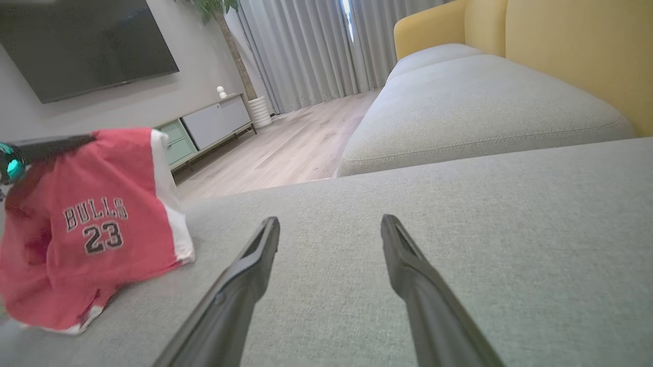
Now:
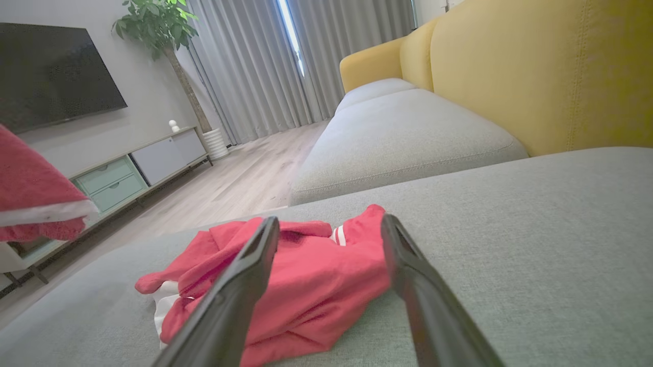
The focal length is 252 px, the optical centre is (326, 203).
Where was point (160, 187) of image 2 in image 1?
[208, 152]
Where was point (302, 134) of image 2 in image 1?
[347, 105]
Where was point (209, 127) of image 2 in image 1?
[254, 95]
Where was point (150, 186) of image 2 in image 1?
[198, 151]
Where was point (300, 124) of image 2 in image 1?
[345, 94]
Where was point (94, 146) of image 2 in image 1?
[149, 109]
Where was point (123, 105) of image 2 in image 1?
[175, 69]
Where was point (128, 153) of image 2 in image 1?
[180, 117]
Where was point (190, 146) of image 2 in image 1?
[235, 113]
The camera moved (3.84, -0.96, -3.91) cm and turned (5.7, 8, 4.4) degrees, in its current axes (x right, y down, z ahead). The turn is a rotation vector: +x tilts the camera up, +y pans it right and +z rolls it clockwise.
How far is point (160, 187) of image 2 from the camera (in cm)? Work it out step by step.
In image 1: (208, 152)
Lens distortion: small
With the camera's turn undone = (208, 152) rotated by (-5.7, -8, -4.4) degrees = (161, 186)
Shift in x = 161 - 160 = 1 px, too small to triangulate
Estimated depth: about 276.2 cm
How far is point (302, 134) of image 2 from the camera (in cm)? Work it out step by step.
In image 1: (347, 105)
Lens distortion: small
With the camera's turn undone = (347, 105) rotated by (-5.7, -8, -4.4) degrees = (305, 133)
Shift in x = 305 - 302 = 3 px, too small to triangulate
Estimated depth: about 301.7 cm
